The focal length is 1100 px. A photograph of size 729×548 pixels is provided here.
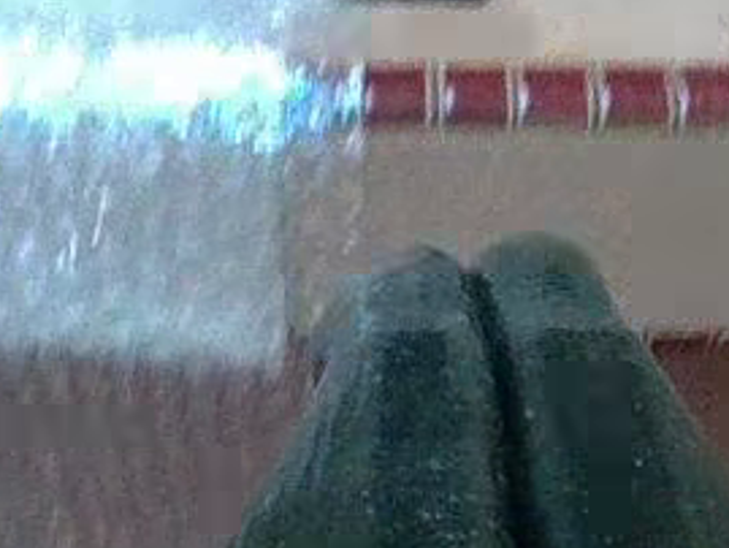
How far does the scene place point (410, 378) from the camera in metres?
0.070

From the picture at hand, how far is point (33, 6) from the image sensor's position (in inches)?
10.56

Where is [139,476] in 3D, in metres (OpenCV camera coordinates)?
(-0.064, 0.057, 0.310)

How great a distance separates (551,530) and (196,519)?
27.1cm

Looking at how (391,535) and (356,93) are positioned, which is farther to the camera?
(356,93)

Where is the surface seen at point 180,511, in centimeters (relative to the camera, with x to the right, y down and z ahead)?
(-5.4, 6.8, 31.8)

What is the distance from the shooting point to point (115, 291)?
269 millimetres

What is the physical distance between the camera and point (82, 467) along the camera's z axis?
310 millimetres

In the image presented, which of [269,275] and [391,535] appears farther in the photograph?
[269,275]

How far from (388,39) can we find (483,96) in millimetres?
34

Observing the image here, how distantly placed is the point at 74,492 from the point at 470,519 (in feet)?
0.911

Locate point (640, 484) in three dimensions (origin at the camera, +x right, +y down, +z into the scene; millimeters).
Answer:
(16, 12, 64)

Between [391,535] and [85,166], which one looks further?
[85,166]

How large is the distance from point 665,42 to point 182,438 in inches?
6.49

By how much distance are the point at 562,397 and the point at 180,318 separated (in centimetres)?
21.0

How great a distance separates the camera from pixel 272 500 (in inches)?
2.64

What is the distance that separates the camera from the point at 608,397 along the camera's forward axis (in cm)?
7.0

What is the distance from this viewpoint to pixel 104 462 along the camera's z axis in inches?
12.07

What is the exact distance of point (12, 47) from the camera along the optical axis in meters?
0.257

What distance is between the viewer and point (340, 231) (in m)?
0.263
